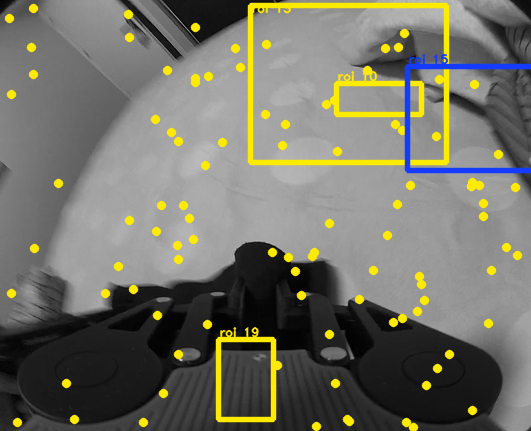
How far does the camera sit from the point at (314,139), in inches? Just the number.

10.2

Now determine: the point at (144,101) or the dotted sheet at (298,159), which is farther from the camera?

point at (144,101)

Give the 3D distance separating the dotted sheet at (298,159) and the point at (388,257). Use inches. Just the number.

5.6

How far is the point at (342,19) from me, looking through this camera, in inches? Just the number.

16.5

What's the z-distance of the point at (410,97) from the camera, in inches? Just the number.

8.5

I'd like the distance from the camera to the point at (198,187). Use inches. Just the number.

12.9

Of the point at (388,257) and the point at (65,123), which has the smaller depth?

point at (388,257)

